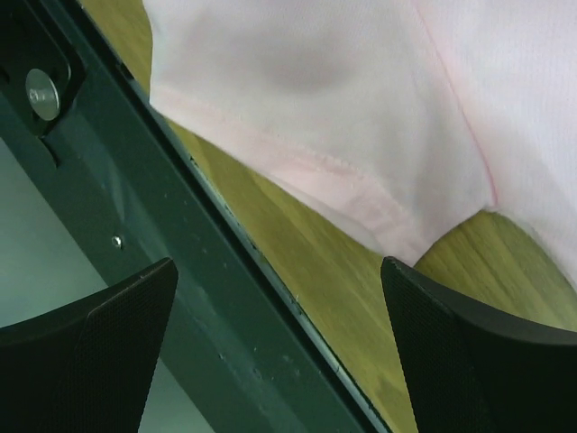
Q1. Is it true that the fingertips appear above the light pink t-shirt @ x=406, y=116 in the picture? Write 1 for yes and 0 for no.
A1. 0.

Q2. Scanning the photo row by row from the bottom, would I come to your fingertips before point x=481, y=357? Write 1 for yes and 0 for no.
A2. 0.

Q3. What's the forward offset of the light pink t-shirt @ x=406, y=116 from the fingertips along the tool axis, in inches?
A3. 1.4 inches along the approach axis.

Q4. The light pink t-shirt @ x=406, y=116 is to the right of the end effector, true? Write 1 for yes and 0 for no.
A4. 1

